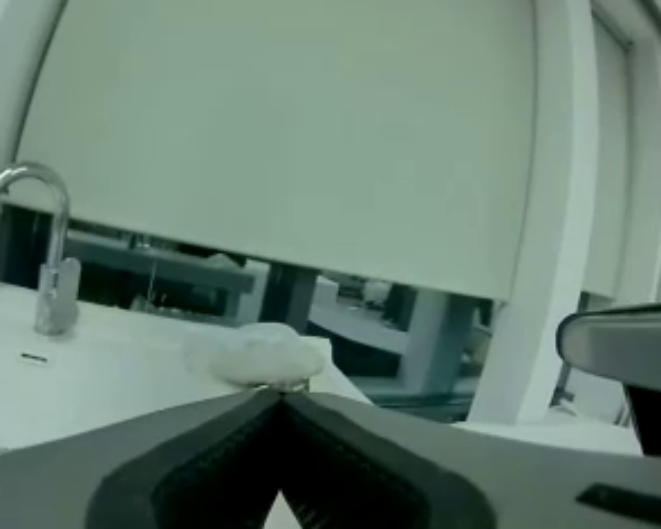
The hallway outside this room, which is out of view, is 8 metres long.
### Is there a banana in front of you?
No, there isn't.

### How far back from the lens is the point at column 303, row 131 (centimetres)?
Approx. 77.3 centimetres

### What depth does the camera see the point at column 438, row 384 at (centimetres)?
Approx. 150.8 centimetres

### depth of the chrome faucet at pixel column 57, row 301
(in centimetres)
Approx. 37.6 centimetres

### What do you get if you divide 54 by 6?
Nine.

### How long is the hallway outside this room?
The hallway is 8 metres long.

### Range to the point at column 429, row 308 (centimetres)?
Approx. 154.0 centimetres

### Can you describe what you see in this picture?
Past my dark gripper fingers there is a white counter with a faucet and a whitish, rounded object, in front of a window mostly covered by a pale blind.

